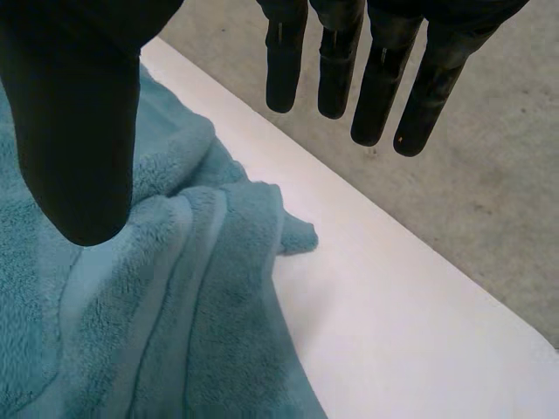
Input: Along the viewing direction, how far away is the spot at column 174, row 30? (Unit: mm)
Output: 791
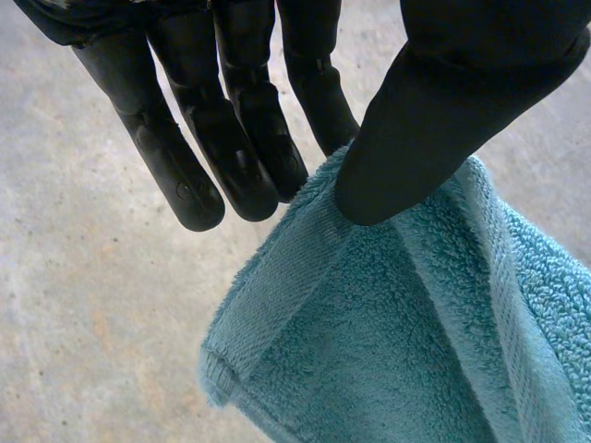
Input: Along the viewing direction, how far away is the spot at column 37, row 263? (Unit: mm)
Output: 677
